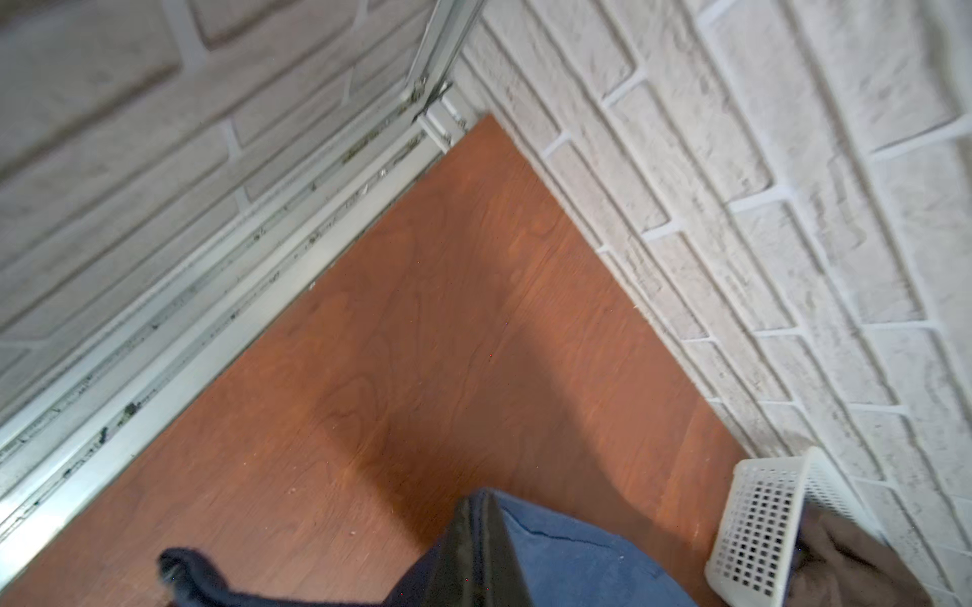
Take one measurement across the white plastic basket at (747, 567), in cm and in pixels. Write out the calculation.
Actual size: about 25.5 cm
Opposite edges: (705, 571), (842, 478)
Apparent size = sqrt((842 - 705)^2 + (571 - 478)^2) = 166 px
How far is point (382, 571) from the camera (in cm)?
31.4
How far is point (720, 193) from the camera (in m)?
0.33
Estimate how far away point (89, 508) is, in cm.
23.3
